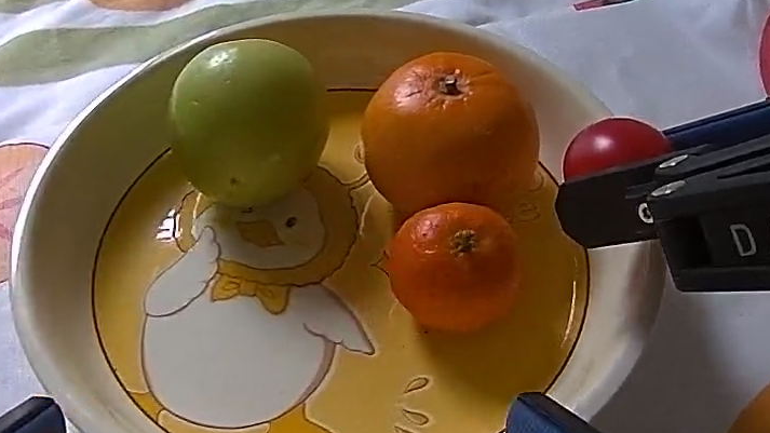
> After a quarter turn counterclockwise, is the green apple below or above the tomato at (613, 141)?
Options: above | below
below
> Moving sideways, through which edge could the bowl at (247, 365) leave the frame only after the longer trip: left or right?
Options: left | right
right
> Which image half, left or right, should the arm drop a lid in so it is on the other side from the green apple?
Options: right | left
right
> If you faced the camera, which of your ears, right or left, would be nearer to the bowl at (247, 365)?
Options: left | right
right
